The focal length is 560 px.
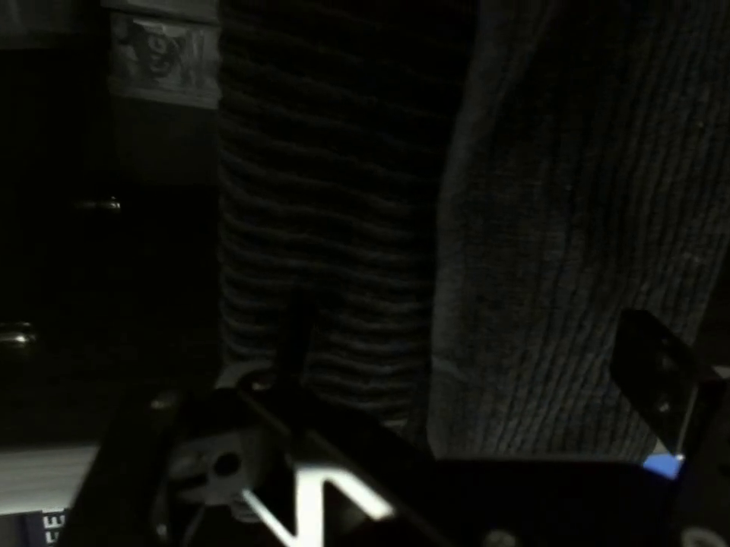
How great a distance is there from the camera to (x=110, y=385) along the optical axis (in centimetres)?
20.7

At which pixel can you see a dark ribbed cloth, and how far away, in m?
(546, 227), 0.141 m

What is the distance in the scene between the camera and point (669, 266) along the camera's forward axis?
0.154 meters

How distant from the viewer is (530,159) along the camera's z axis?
0.440 feet

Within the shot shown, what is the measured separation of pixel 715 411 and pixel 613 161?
0.204 feet

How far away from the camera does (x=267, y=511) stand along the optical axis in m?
0.110

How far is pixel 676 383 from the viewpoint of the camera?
13.0cm

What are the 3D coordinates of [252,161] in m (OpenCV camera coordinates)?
(-0.028, -0.028, 0.141)

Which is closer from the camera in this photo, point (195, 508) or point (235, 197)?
point (195, 508)

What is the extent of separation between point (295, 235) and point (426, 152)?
0.132ft

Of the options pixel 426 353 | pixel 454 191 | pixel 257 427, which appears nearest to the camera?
pixel 257 427

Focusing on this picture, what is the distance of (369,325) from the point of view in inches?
6.11

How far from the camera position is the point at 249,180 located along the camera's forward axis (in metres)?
0.142

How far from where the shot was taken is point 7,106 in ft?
0.824

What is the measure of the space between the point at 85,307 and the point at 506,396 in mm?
198

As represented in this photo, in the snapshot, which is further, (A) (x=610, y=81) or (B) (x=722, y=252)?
(B) (x=722, y=252)

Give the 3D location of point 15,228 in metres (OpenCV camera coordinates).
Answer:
(-0.163, -0.021, 0.260)

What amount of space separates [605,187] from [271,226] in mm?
85
